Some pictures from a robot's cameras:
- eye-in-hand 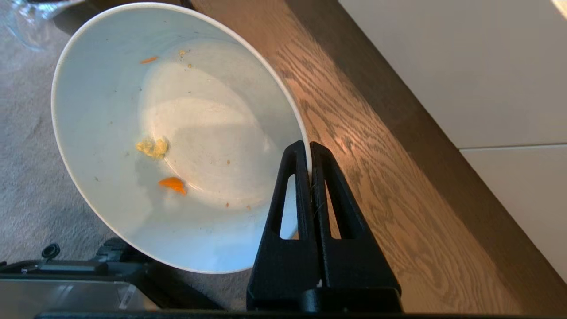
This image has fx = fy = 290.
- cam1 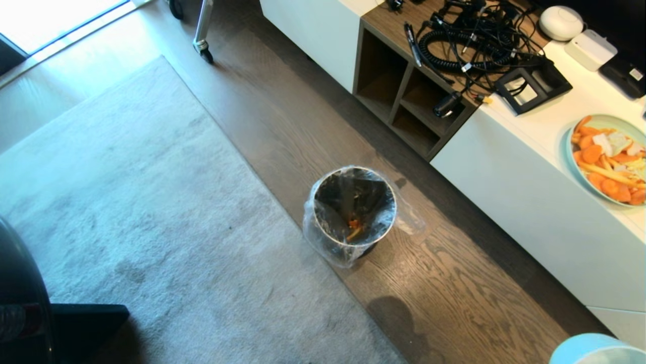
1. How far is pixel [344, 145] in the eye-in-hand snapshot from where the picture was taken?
Approx. 66.7 cm
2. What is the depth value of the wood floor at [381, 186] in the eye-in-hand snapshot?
Approx. 67.1 cm
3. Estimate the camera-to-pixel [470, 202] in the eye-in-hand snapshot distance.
Approx. 67.7 cm
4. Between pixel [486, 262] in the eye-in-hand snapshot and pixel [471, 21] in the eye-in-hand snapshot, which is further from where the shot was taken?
Pixel [486, 262] in the eye-in-hand snapshot
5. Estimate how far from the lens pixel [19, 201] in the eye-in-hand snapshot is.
Approx. 64.7 cm
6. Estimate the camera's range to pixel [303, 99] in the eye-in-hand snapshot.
Approx. 66.1 cm
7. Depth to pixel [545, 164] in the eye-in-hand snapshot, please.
Approx. 39.4 cm
